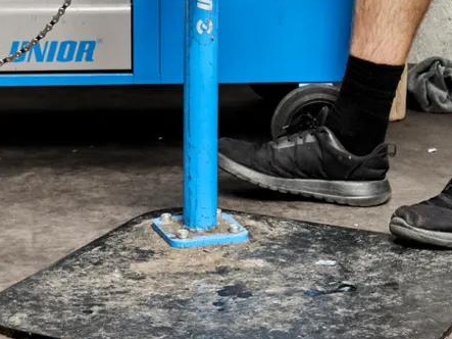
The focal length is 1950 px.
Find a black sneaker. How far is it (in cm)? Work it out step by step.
Pixel: (311, 165)
Endpoints: (220, 152), (389, 182)
Size in pixels = sqrt((389 - 220)**2 + (182 - 152)**2) = 172 px
Real size ~ 28.1 cm
Distance = focal length * real size / size in pixels = 1950 * 28.1 / 172 = 318.6 cm
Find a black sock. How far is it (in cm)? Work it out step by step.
Pixel: (363, 104)
Endpoints: (351, 151), (375, 63)
Size in pixels = sqrt((375 - 351)**2 + (151 - 63)**2) = 91 px
Real size ~ 14.9 cm
Distance = focal length * real size / size in pixels = 1950 * 14.9 / 91 = 319.3 cm
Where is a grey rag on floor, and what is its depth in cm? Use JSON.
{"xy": [447, 89], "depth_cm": 405.4}
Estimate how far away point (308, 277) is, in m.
2.83
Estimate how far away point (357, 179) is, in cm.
320.7
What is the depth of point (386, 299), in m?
2.75
